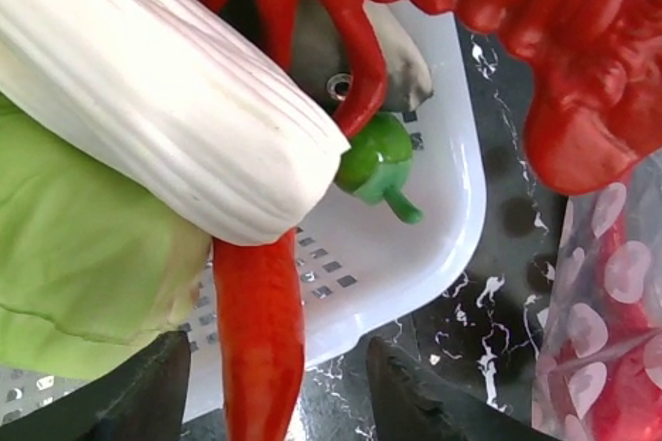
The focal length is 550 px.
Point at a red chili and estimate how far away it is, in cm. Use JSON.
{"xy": [256, 279], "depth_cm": 16.0}
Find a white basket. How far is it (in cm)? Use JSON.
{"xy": [369, 267], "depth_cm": 20.0}
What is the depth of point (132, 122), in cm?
12.4
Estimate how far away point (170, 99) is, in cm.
12.1
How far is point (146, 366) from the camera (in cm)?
11.0
